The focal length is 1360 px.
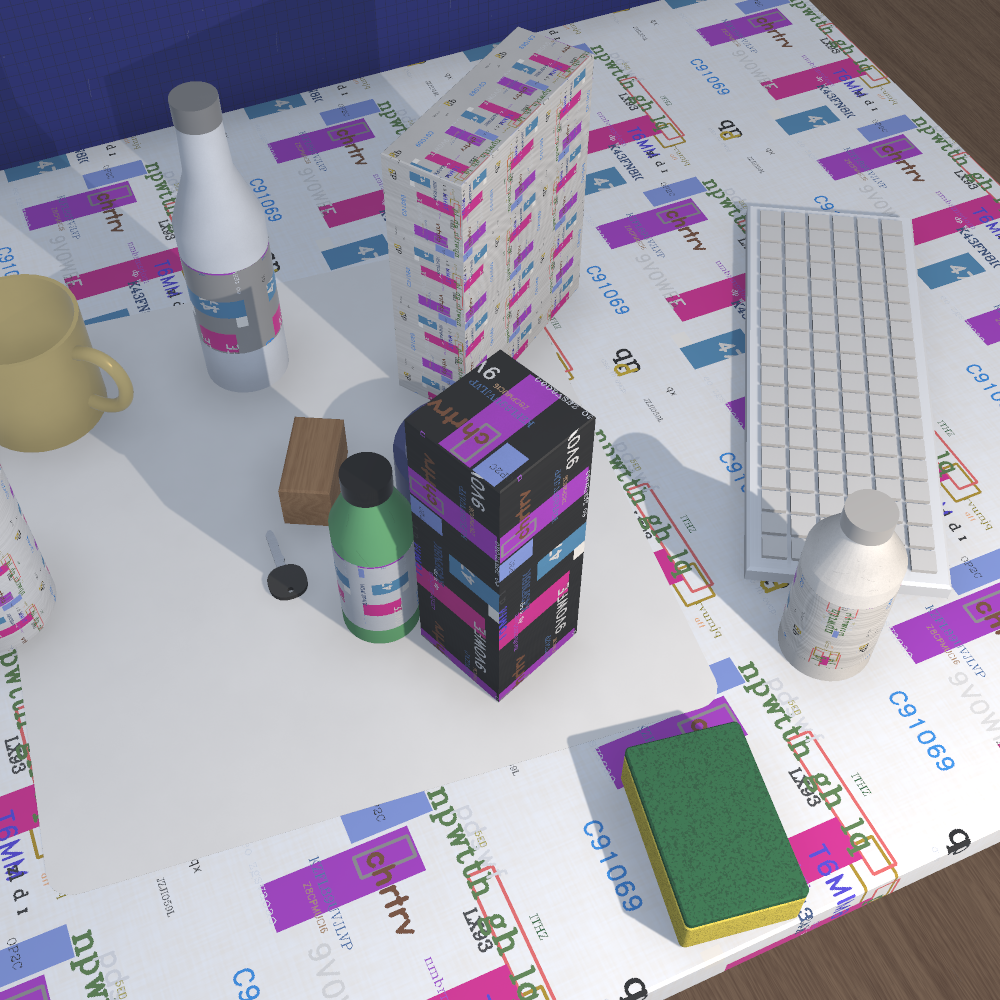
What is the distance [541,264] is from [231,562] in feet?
0.988

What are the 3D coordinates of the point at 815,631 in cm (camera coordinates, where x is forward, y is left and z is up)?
(80.3, -18.6, -7.8)

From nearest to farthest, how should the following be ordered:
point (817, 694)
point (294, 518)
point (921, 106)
point (817, 694) → point (294, 518) → point (921, 106)

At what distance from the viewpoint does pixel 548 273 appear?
0.982 meters

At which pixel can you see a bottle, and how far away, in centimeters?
(374, 551), 77.5 centimeters

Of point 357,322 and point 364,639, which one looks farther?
point 357,322

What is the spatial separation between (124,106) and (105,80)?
1.17 inches

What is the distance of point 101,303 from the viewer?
103.8 cm

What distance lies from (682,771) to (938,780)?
159 mm

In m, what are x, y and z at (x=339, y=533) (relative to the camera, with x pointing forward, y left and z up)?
(0.777, 0.092, -0.019)

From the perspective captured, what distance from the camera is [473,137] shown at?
2.728 feet

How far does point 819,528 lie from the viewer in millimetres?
781

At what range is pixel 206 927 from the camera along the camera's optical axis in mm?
741

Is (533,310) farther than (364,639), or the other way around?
(533,310)

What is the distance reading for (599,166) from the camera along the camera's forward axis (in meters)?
1.140

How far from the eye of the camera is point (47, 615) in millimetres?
852

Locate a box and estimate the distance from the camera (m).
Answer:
[499,519], 0.680 m

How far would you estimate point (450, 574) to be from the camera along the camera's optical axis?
30.13 inches

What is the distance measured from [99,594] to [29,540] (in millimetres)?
74
